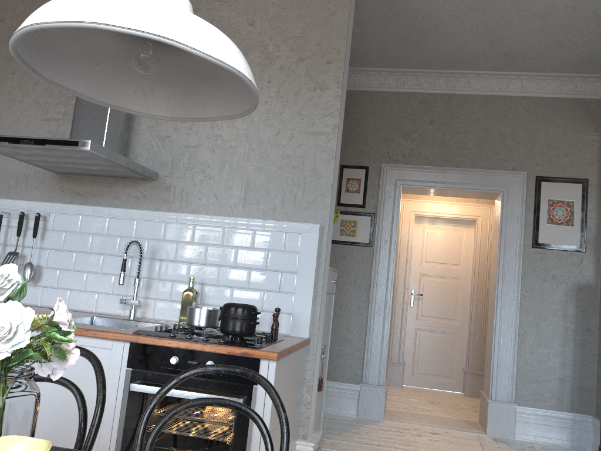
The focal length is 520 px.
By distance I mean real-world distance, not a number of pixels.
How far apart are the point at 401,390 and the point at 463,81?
3652 millimetres

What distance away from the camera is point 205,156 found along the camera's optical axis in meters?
3.27

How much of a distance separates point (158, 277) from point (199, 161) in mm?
757

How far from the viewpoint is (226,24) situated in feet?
11.0

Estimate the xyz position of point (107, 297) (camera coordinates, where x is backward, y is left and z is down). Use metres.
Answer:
(-3.20, 1.32, 0.44)

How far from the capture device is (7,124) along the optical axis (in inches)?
139

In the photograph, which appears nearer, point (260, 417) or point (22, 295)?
point (22, 295)

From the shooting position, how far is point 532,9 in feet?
12.4

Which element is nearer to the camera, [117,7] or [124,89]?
[117,7]

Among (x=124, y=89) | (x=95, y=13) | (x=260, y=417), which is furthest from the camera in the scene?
(x=260, y=417)

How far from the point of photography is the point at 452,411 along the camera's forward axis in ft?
17.8

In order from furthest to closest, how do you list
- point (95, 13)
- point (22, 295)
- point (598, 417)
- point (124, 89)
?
point (598, 417) → point (124, 89) → point (22, 295) → point (95, 13)

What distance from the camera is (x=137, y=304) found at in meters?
3.05

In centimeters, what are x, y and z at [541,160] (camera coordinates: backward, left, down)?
(-486, -204, -61)

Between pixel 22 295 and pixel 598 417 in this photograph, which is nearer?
pixel 22 295

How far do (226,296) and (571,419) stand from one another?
3322 mm

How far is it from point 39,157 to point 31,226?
0.64m

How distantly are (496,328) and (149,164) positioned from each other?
330 centimetres

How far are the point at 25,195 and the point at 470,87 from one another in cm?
393

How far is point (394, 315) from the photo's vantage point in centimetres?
664

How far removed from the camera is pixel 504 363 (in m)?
4.66

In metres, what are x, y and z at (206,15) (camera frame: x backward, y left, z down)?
(-3.39, 0.76, -1.37)

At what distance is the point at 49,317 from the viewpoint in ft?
3.15
